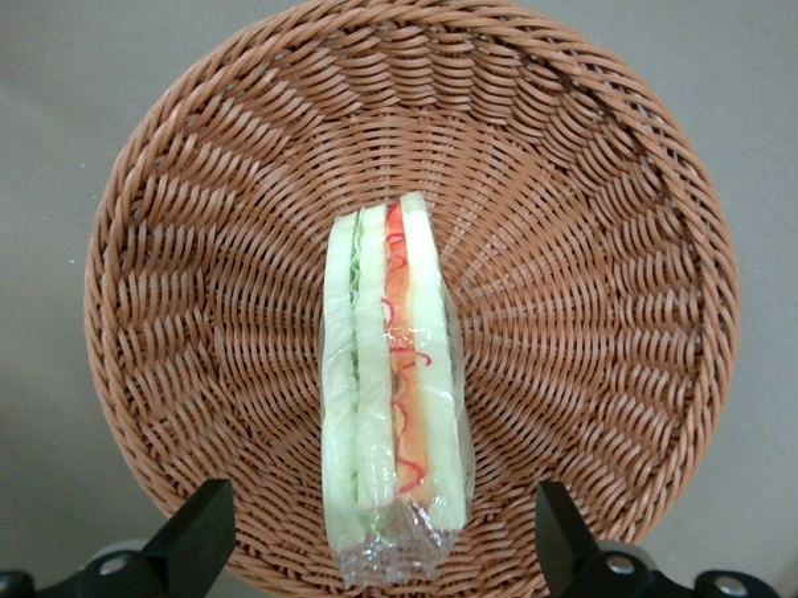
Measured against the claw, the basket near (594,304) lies right.
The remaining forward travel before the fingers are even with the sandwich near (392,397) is 2.4 centimetres.
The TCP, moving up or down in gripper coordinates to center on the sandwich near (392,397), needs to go 2.3 centimetres up.
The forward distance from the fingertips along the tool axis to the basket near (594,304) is 10.8 centimetres.
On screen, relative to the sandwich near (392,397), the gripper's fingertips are lower.
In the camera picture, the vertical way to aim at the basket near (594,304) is up.
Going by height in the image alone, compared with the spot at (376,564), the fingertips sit higher.
